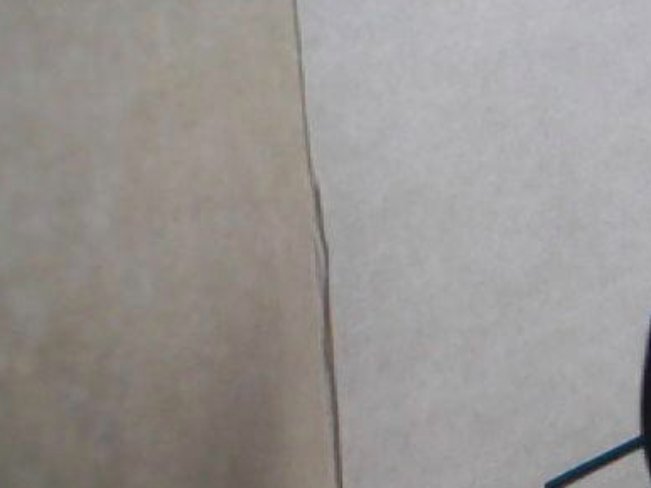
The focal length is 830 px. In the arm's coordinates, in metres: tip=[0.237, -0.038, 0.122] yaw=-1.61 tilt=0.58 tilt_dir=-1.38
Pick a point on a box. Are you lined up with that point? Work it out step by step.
Box: at (552, 134)
Where the gripper would land: (282, 279)
Error right in the picture: about 0.073 m
Error up in the picture: about 0.017 m
Picture right, in the arm's axes = (cos(yaw), sin(yaw)) = (cos(-1.61), sin(-1.61)) = (-0.039, -0.999)
Picture up, in the arm's axes = (-sin(yaw), cos(yaw)) = (0.999, -0.039)
Move = error right * picture right + error up * picture up = 0.073 * (-0.039, -0.999) + 0.017 * (0.999, -0.039) = (0.014, -0.074) m
Target = tip + move = (0.237, -0.038) + (0.014, -0.074) = (0.251, -0.112) m
Distance to move = sqrt(0.014^2 + (-0.074)^2) = 0.075 m
Lined up (within 0.02 m)? 0.075 >= 0.02, so no
